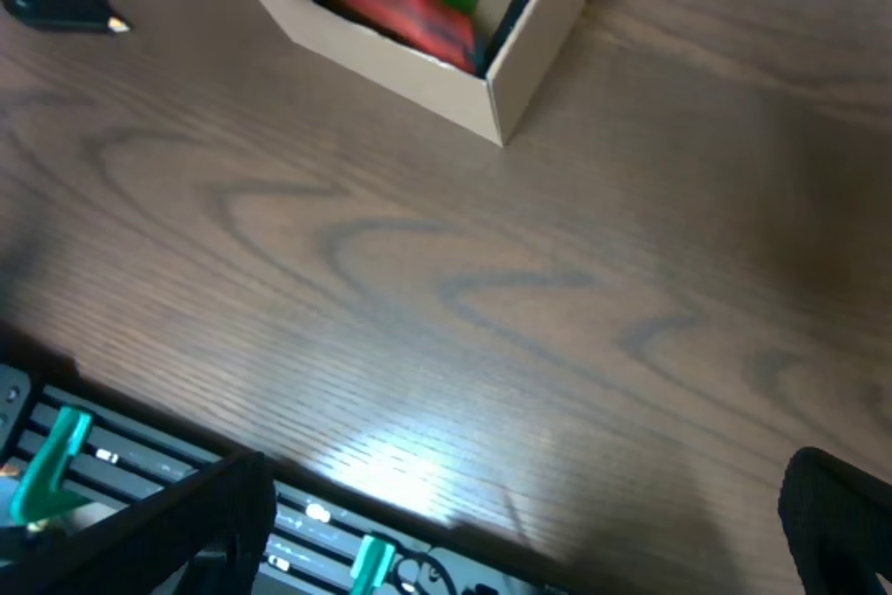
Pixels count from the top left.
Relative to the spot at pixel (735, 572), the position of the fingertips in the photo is higher.
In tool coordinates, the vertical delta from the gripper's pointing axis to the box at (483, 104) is 1.6 in up.
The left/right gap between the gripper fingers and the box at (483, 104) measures 1.1 in to the left.
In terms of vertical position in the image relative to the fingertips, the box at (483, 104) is further up.
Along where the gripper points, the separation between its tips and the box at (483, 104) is 11.4 in.
